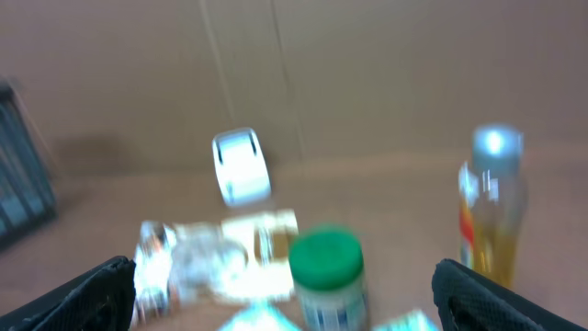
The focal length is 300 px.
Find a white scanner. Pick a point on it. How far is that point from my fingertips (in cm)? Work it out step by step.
Where the fingertips would meet: at (290, 273), depth ≈ 9.5 cm
White scanner: at (240, 162), depth ≈ 54.2 cm
Ahead = object depth − fingertip depth = 54.2 − 9.5 = 44.7 cm
Right of the fingertips ≈ -9.2 cm
Down from the fingertips ≈ -3.9 cm
Straight-line distance = √(ahead² + right² + down²) = √(44.7² + (-9.2)² + (-3.9)²) = 45.8 cm
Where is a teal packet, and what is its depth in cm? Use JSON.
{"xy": [260, 317], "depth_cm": 27.6}
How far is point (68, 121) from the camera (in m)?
0.785
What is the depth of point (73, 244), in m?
0.517
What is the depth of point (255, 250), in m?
0.379
